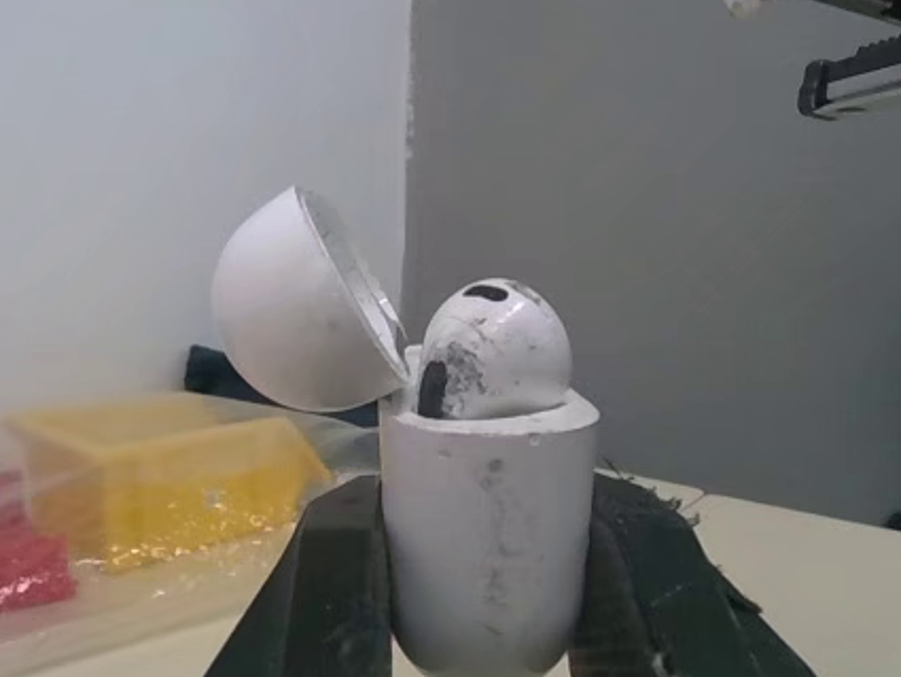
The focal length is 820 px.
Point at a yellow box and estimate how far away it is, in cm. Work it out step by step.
Position in the image: (143, 480)
Edges: (29, 496), (319, 460)
Size in pixels = √((319 - 29)² + (496 - 460)²) = 292 px
Actual size ≈ 19.2 cm
Depth = focal length × actual size / size in pixels = 820 × 19.2 / 292 = 53.9 cm
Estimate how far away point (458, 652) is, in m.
0.08
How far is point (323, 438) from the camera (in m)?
0.60
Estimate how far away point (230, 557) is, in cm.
48.2
